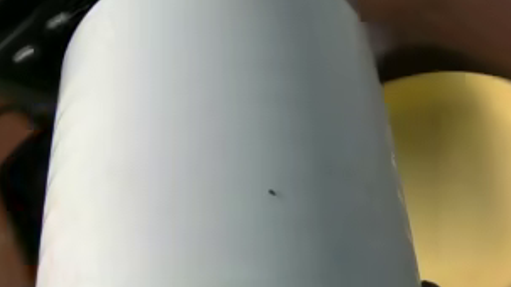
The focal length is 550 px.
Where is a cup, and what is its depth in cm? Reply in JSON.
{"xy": [223, 154], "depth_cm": 8.1}
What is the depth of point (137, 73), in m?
0.091
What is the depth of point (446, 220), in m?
0.325
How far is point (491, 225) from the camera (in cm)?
30.7
